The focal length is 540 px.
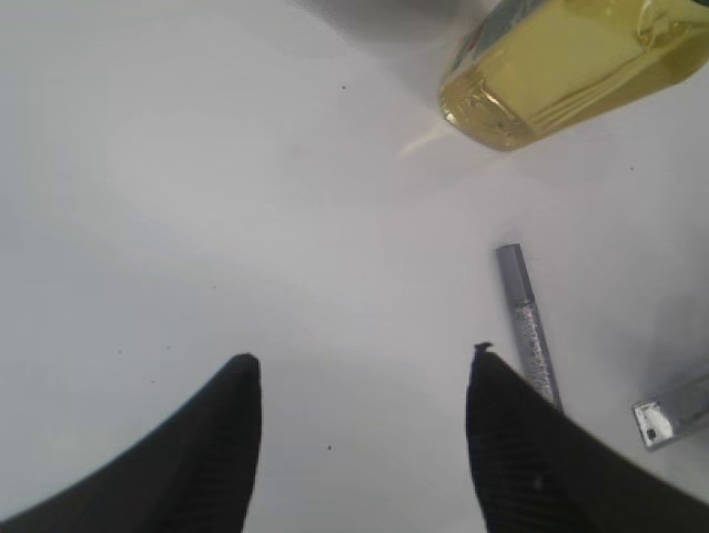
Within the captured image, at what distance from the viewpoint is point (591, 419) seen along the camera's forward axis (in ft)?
1.01

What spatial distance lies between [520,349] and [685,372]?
0.11 meters

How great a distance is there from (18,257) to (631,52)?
0.858 ft

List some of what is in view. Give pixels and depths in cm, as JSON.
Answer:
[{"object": "bottle", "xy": [555, 67], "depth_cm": 21.5}, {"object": "silver glitter glue pen", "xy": [527, 322], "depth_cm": 29.3}]

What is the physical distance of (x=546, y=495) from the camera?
0.08 meters

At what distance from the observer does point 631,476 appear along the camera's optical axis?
7.4 cm

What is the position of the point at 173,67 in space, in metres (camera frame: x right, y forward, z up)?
(-0.088, 0.264, 0.097)

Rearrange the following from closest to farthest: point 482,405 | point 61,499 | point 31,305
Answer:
point 61,499 < point 482,405 < point 31,305

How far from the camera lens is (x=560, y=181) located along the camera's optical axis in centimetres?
30.9

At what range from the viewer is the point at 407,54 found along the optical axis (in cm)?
29.0

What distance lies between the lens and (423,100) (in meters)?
0.29

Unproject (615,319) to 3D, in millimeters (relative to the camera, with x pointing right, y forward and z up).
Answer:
(149, 314, -30)

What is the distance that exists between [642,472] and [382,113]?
0.24 m

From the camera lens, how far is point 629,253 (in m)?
0.32

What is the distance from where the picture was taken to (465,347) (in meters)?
0.29

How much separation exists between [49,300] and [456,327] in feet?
0.65

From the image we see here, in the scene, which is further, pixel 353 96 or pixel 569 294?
pixel 569 294

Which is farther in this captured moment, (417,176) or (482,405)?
(417,176)
